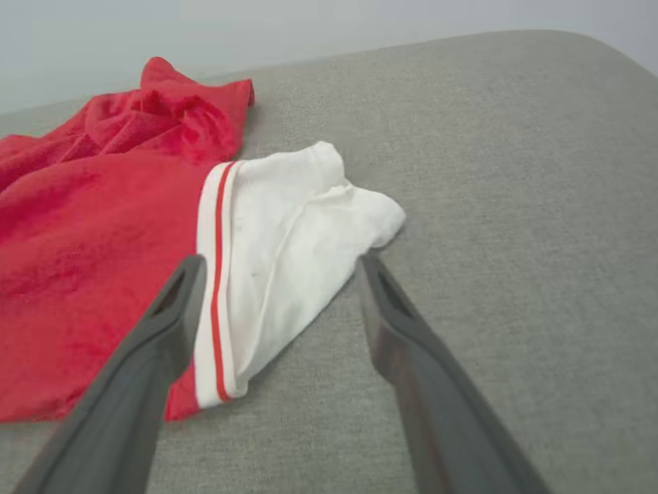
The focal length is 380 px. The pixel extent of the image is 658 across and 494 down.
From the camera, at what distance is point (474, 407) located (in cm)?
6.9

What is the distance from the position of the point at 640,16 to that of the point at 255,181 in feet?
2.254

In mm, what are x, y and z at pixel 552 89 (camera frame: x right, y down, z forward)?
(181, -129, 327)

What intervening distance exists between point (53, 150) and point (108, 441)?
278 millimetres

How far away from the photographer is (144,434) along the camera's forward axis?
6.3cm

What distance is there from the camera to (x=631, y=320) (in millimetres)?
192

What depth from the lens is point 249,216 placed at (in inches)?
8.01

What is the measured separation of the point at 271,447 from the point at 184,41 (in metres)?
0.556

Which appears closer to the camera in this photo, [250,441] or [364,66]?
[250,441]

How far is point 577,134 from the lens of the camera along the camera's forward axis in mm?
284

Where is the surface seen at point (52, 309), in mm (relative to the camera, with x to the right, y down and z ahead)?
(-150, 34, 186)

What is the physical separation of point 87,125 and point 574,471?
35.1 cm

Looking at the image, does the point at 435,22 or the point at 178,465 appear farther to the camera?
the point at 435,22

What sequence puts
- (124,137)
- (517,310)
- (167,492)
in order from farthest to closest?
(124,137) → (517,310) → (167,492)

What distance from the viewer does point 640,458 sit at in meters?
0.155

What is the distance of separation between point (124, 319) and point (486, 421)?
0.175m

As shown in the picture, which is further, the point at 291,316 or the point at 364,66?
the point at 364,66

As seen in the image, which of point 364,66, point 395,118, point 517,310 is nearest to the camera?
point 517,310

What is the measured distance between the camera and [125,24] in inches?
19.21

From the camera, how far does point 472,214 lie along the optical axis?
23.6cm

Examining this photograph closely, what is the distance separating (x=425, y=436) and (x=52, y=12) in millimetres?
663

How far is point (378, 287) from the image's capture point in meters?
0.098

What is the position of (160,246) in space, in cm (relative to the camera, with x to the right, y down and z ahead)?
(-9.5, -0.1, 20.2)
